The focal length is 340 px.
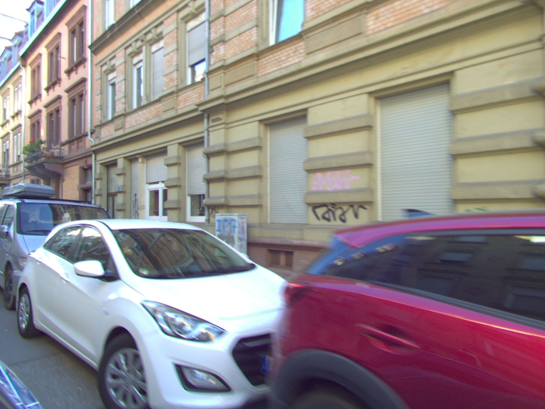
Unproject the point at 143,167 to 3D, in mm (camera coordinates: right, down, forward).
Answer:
(-4616, -1292, 12464)

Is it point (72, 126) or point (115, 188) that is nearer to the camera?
point (115, 188)

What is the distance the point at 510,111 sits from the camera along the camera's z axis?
4.74 m

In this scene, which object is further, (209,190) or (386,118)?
(209,190)

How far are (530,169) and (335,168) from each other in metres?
3.05

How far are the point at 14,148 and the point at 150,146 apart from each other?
19.5m

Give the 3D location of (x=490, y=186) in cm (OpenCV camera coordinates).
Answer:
(309, -24, 483)

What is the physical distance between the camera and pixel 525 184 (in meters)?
4.57

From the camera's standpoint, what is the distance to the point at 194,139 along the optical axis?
391 inches

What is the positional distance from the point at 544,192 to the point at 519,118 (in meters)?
1.04

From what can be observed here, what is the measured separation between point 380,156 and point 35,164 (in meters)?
21.9

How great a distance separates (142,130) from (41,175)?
11640 mm

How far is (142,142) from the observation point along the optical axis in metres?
12.0

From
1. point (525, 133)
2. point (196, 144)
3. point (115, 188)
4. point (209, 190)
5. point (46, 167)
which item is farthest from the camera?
point (46, 167)

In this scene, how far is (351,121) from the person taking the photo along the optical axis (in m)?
6.32

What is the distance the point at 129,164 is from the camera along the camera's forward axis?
1321cm

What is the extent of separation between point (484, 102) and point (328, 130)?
2607mm

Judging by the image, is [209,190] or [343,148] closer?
[343,148]

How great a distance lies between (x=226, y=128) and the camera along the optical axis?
29.0ft

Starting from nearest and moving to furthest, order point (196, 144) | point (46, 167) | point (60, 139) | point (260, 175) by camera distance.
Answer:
point (260, 175) → point (196, 144) → point (46, 167) → point (60, 139)

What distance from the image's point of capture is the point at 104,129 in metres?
14.1

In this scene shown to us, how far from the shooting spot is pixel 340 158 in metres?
6.47

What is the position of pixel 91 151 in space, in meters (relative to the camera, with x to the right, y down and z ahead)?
(-7.67, -2.16, 14.70)
